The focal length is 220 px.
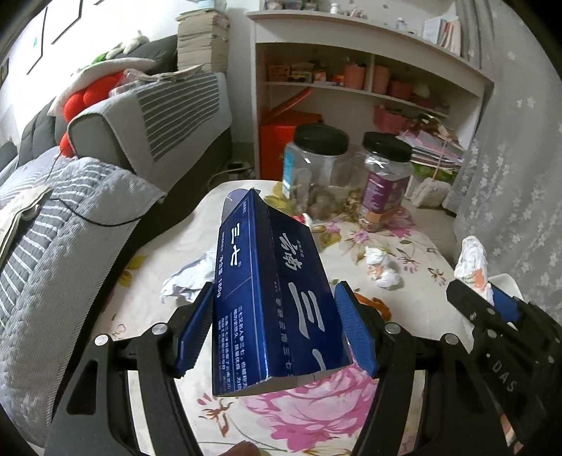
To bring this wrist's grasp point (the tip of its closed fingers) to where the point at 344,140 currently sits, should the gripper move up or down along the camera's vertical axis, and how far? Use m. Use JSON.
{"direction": "up", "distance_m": 0.180}

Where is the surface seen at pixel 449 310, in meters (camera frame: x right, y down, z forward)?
(0.284, 0.129, 0.254)

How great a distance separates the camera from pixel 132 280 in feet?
0.983

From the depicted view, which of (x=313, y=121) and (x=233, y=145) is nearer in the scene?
(x=313, y=121)

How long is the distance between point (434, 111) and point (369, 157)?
0.907 metres

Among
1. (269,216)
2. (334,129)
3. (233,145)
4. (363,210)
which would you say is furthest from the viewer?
(233,145)

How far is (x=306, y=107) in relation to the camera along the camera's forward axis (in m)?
1.020

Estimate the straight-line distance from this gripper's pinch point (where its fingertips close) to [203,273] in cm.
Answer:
14.5

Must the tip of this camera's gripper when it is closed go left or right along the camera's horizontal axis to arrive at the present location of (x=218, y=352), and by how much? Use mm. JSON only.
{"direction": "left", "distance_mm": 25}

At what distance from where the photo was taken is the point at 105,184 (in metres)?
0.305

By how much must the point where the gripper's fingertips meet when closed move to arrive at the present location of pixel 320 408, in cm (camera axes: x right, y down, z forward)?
(4.9, 16.4, 5.0)

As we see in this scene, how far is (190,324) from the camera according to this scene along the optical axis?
7.6 centimetres

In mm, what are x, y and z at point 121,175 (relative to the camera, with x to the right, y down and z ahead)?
(-308, -111, 336)

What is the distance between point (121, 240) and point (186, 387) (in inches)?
10.65

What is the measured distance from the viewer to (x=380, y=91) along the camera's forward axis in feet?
2.583

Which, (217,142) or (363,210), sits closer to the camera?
(363,210)

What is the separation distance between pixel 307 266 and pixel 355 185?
1.018 ft

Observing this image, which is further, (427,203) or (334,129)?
(427,203)

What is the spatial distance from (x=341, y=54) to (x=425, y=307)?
3.587 ft

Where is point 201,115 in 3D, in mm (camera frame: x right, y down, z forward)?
(-283, -438, 691)

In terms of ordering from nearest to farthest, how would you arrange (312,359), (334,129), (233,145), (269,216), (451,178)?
(312,359), (269,216), (334,129), (451,178), (233,145)

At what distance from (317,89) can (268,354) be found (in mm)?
1206

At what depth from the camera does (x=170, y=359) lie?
0.061m

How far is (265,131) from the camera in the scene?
0.795 metres

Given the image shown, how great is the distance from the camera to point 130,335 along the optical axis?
0.231 metres

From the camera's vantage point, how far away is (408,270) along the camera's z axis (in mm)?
317

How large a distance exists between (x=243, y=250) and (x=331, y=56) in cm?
113.4
